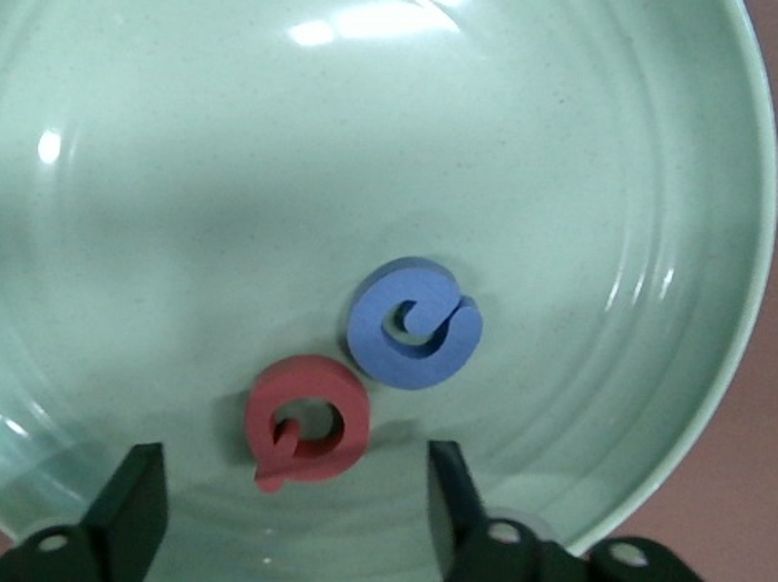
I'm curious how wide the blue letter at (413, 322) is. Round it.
3 centimetres
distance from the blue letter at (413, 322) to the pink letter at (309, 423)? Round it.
4 centimetres
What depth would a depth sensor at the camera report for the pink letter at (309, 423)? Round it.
17 centimetres
